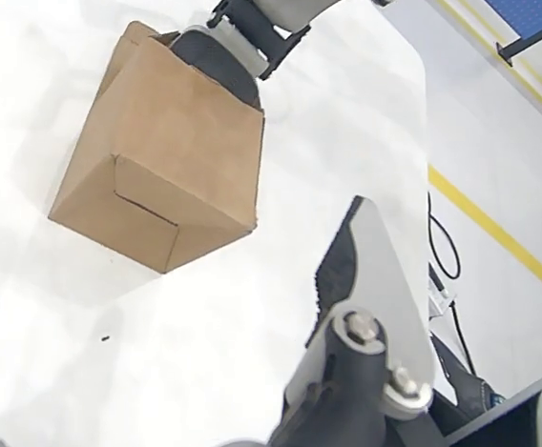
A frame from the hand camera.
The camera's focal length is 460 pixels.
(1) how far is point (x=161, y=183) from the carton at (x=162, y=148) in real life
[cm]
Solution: 1.7 cm
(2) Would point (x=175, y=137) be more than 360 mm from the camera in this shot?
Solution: No
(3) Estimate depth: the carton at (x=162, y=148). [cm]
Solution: 20.8 cm
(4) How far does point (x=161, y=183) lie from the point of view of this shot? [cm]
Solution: 20.7 cm
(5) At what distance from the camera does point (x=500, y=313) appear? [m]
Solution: 1.952 m
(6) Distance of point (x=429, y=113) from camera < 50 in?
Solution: No
